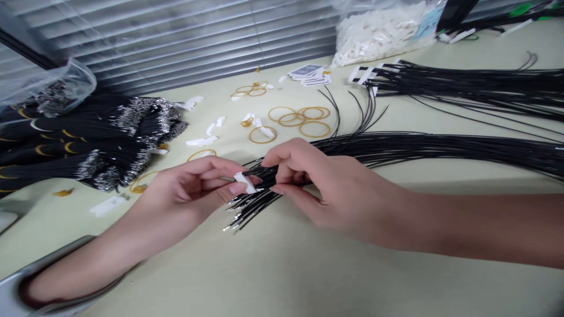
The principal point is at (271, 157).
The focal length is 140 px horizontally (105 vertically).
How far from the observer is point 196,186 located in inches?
5.43

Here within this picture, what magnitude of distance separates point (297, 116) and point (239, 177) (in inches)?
6.65

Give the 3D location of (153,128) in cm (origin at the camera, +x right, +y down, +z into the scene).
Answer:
(-19.7, -6.5, 23.2)

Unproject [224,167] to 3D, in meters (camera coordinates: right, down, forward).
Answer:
(-0.043, 0.012, 0.128)

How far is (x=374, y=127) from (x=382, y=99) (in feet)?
0.271

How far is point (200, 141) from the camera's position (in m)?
0.220

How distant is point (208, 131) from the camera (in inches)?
9.18

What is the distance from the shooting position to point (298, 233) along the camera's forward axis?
12.1 centimetres

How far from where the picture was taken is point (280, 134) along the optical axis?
0.209 meters

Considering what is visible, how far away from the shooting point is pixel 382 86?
228 millimetres

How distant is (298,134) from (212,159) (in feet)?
0.425

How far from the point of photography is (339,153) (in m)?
0.157

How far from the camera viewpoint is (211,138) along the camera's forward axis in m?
0.222

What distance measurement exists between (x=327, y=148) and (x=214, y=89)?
36.7cm

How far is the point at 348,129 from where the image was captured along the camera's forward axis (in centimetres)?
19.0

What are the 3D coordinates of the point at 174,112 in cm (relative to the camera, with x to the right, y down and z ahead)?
(-19.8, -12.3, 28.4)
